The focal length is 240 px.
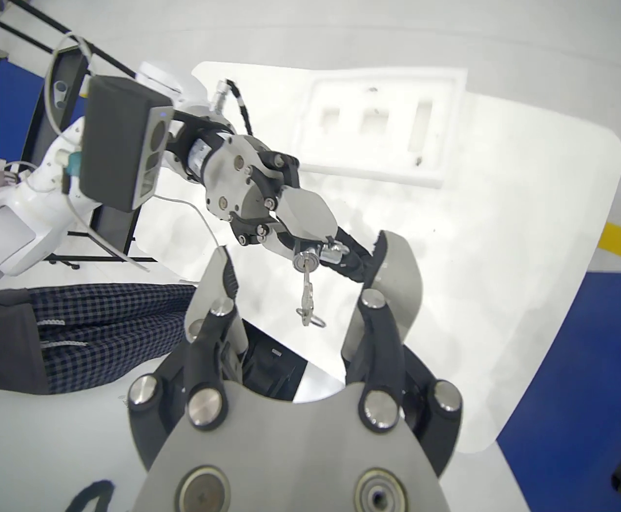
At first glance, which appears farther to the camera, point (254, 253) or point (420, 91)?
point (254, 253)

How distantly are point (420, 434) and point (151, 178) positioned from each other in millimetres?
184

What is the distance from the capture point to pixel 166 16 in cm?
165.7

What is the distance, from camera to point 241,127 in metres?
0.582

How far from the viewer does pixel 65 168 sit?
12.8cm

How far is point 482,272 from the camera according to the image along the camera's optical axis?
0.406 metres

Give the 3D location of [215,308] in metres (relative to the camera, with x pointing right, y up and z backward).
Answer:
(-0.037, -0.020, -0.090)

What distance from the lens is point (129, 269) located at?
159.3cm

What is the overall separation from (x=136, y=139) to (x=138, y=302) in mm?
912

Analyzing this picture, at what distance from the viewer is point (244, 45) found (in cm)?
138.1

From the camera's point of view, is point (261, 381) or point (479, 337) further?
point (261, 381)

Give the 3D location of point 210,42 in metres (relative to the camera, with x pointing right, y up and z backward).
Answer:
(-0.703, 1.497, -1.481)

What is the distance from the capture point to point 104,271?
1.690m

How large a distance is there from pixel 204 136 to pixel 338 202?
1.075 feet

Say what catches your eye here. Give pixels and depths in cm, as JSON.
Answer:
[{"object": "keyhole", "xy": [305, 262], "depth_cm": 17.1}]

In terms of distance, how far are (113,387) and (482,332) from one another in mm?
629

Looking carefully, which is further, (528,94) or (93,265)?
(93,265)

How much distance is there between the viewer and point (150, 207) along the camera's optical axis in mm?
690
